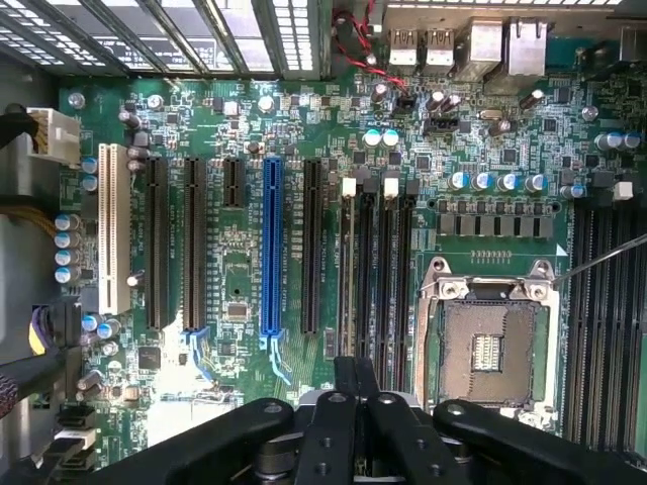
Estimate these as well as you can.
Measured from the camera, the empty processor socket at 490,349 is 214 mm away.
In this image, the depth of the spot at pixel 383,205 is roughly 208 mm.
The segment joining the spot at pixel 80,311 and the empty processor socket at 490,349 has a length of 220 mm.
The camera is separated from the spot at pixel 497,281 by 209 mm.
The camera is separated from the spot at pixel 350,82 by 209 mm.
